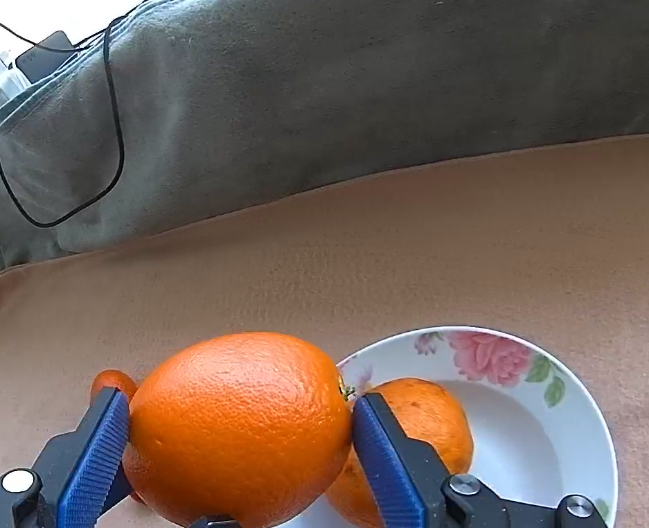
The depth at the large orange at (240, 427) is 10 cm.
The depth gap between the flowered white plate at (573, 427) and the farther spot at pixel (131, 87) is 11 cm.
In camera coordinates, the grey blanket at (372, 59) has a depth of 25 cm.
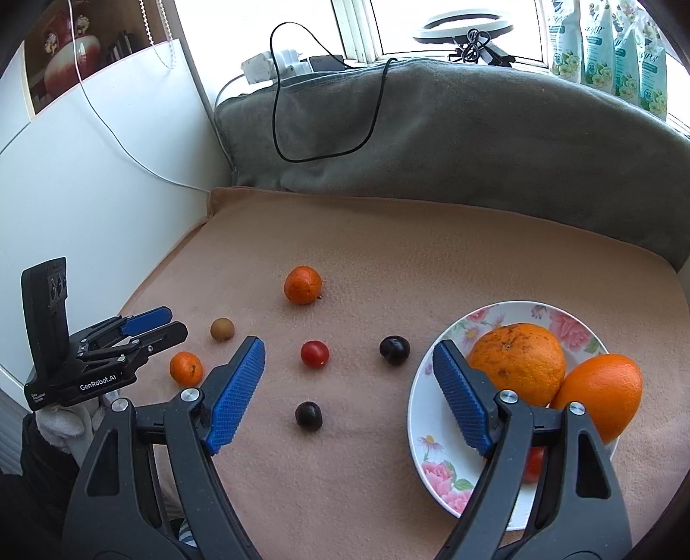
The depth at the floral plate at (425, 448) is 13 cm.
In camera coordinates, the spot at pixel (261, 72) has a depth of 31 cm.
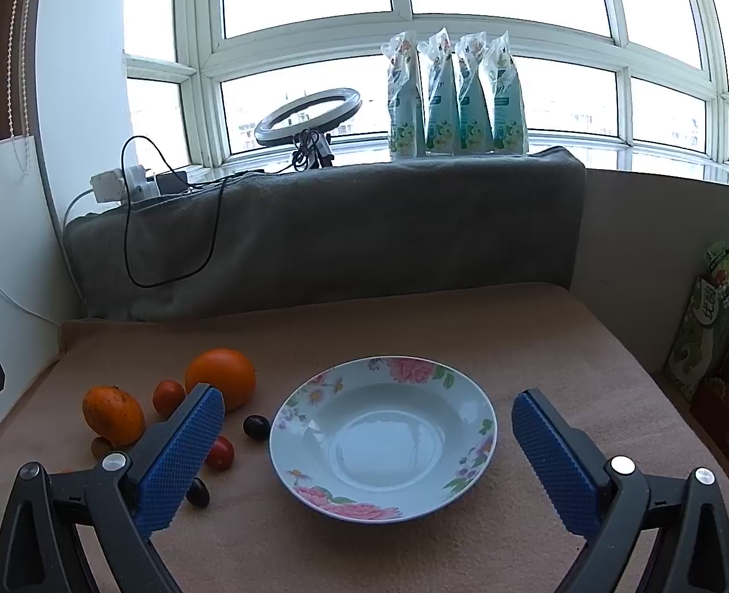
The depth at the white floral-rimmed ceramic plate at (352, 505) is 21 cm.
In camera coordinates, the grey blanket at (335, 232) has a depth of 42 cm.
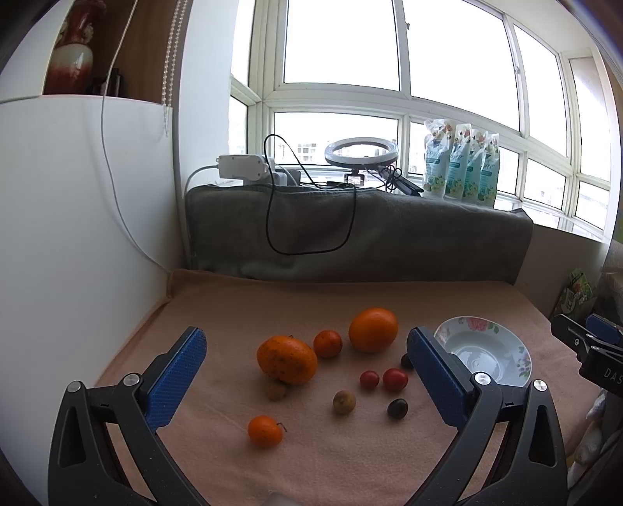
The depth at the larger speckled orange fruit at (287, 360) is 25 cm.
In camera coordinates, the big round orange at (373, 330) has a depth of 31 cm.
